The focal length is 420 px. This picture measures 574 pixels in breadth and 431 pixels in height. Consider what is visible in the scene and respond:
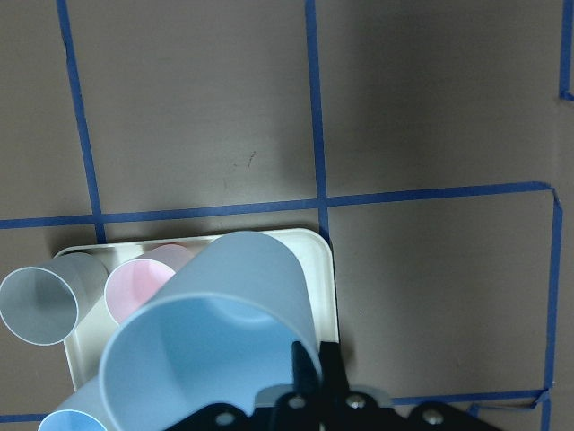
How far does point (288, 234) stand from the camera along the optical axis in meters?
0.437

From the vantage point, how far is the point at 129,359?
0.166 meters

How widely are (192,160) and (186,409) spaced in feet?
0.953

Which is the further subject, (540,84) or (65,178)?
(65,178)

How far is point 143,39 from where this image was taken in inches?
15.89

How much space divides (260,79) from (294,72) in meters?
0.034

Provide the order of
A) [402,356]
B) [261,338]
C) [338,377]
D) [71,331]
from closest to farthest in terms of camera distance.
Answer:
[338,377], [261,338], [71,331], [402,356]

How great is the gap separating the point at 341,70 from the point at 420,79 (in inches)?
3.03

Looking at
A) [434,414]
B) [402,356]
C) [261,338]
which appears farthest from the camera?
[402,356]

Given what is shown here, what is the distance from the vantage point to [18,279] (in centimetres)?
40.3

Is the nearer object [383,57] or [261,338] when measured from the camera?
[261,338]

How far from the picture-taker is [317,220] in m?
0.437

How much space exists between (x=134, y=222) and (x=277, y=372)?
0.998 ft

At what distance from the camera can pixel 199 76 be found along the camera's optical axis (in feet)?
1.343

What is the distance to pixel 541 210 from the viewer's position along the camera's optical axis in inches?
16.78

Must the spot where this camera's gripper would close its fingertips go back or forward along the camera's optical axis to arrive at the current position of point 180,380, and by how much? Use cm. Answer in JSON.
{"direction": "forward", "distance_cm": 2.8}

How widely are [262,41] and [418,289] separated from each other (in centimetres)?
30.1

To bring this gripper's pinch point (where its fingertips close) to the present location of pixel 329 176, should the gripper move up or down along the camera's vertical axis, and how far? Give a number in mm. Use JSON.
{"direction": "up", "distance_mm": 99}

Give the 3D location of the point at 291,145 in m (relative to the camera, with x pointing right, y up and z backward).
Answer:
(0.003, 0.072, -0.421)

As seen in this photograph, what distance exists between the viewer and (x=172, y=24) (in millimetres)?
400

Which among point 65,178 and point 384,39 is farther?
point 65,178

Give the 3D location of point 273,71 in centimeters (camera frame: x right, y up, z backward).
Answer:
(-1.5, 14.2, -40.6)

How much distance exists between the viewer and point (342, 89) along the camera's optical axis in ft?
1.338

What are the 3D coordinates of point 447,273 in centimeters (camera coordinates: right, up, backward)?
(16.9, -6.0, -44.4)

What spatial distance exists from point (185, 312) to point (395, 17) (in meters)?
0.337

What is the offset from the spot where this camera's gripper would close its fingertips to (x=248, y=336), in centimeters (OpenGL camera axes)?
(-3.3, -0.4, -5.5)

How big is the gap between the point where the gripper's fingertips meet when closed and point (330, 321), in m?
0.303
